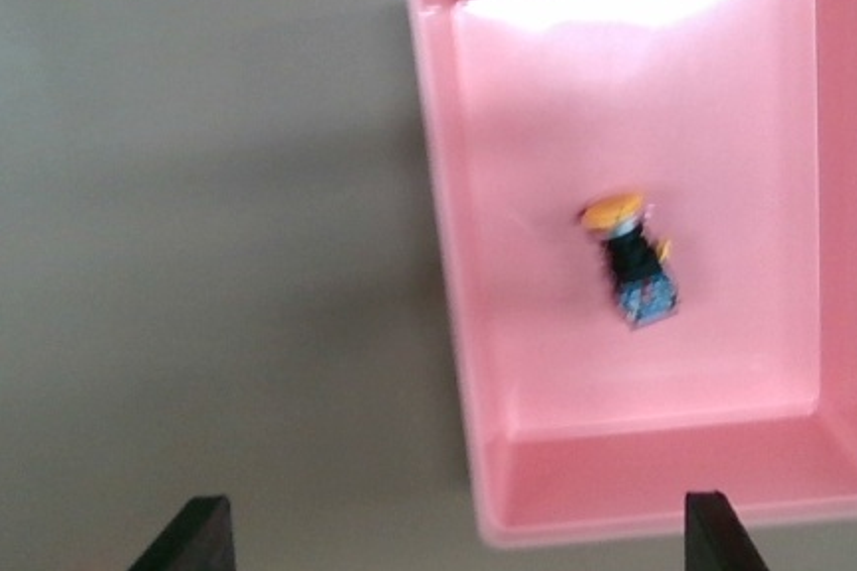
(1) Am I, at my fingertips, closer than 500mm to the pink bin at (719, 74)? Return a boolean.
Solution: true
